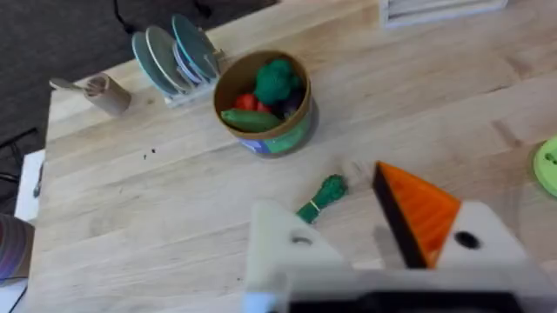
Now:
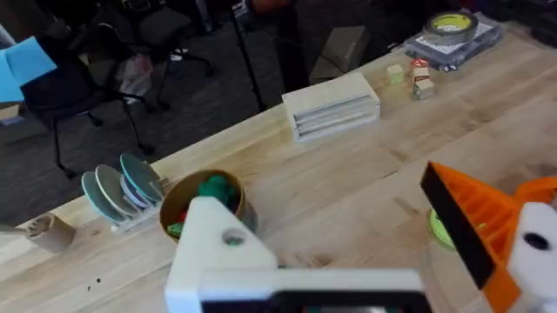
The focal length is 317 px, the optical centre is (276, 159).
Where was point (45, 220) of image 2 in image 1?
[100, 81]
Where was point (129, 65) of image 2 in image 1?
out of view
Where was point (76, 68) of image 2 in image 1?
out of view
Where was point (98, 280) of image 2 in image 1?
[153, 150]
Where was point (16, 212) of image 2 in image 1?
[83, 60]
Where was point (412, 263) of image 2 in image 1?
[494, 201]
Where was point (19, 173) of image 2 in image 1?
[82, 20]
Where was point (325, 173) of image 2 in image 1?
[412, 74]
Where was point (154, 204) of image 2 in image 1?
[208, 82]
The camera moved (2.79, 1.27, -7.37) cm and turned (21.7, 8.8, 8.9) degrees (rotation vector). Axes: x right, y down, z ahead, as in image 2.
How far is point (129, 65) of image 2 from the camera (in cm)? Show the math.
In image 1: out of view, so can't triangulate
Depth ≈ 271.1 cm
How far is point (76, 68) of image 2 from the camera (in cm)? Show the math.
In image 1: out of view, so can't triangulate
Depth ≈ 173.7 cm
